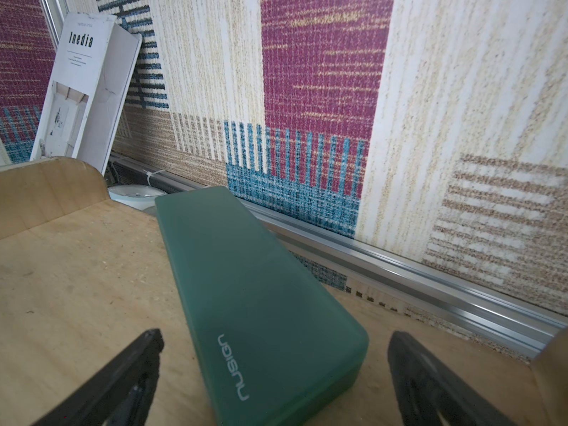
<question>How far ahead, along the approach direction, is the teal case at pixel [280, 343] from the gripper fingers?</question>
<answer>That'd be 0.8 centimetres.</answer>
